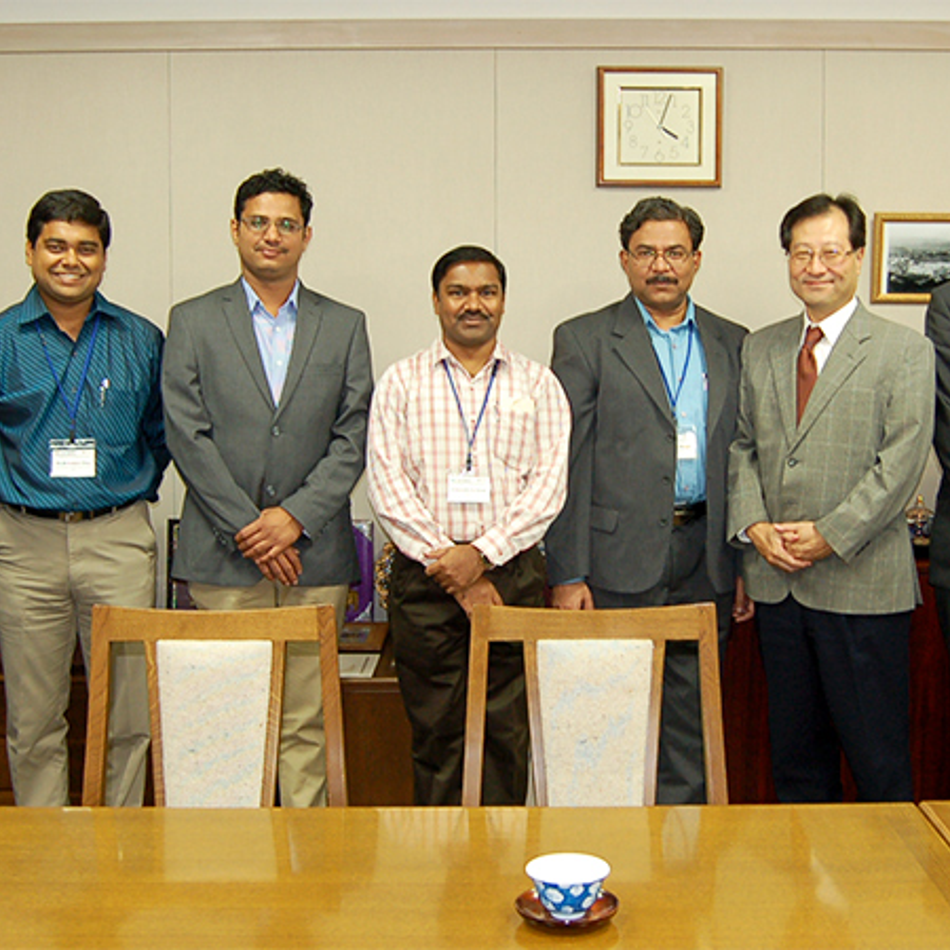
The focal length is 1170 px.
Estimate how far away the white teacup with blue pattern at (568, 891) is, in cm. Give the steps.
Opposite edges: (525, 870), (611, 870)
Real span: about 10.8 cm
Span in pixels = 611 - 525 = 86 px
Depth = focal length * real span / span in pixels = 1170 * 10.8 / 86 = 146.9 cm
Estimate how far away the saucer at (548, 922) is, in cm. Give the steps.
Opposite edges: (515, 909), (618, 909)
Real span: about 13.2 cm
Span in pixels = 618 - 515 = 103 px
Depth = focal length * real span / span in pixels = 1170 * 13.2 / 103 = 149.9 cm
